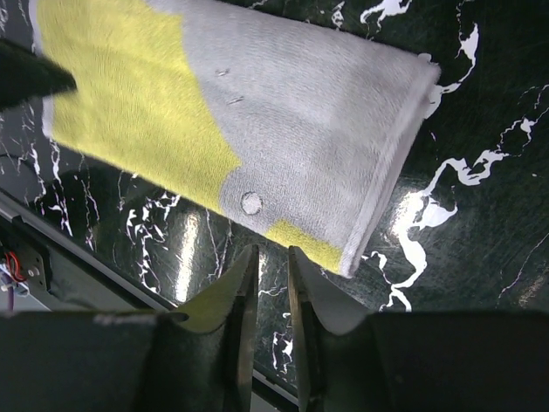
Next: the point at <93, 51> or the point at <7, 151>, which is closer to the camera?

The point at <93, 51>

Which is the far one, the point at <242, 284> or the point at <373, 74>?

The point at <373, 74>

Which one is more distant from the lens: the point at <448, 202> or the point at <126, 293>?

The point at <126, 293>

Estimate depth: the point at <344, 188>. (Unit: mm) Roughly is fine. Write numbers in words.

One hundred ninety-five millimetres

